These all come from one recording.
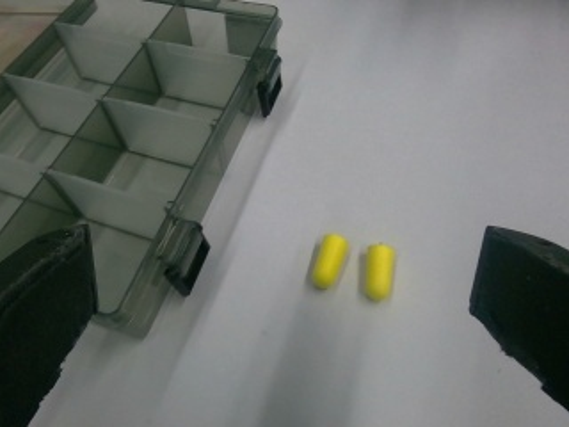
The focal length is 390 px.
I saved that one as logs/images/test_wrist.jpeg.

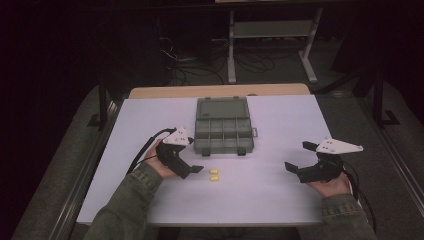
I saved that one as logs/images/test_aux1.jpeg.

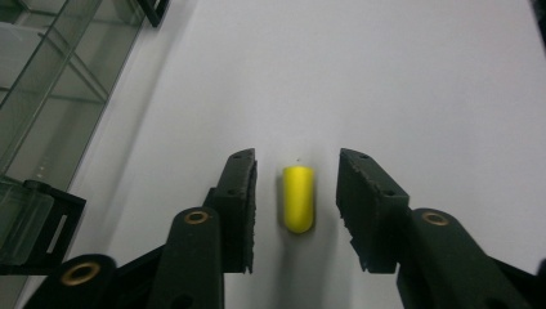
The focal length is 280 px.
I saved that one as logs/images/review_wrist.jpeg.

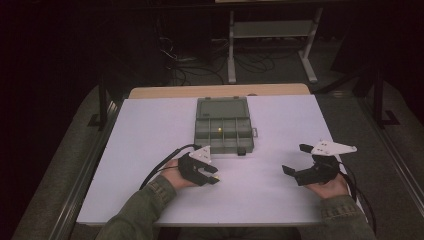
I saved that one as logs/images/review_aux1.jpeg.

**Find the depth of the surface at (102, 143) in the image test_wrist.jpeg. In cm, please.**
19.9 cm

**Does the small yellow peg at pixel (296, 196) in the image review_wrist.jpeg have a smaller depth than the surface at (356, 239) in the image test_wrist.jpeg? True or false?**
true

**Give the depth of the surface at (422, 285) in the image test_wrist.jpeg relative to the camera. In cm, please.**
19.0 cm

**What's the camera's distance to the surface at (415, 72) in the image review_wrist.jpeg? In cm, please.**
14.9 cm

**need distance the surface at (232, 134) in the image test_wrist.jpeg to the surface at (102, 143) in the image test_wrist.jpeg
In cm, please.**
7.0 cm

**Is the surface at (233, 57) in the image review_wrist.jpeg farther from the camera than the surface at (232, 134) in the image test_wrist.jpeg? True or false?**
false

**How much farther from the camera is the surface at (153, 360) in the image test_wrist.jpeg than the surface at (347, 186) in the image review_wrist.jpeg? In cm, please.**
7.8 cm

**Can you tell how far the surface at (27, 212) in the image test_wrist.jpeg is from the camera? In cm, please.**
16.0 cm

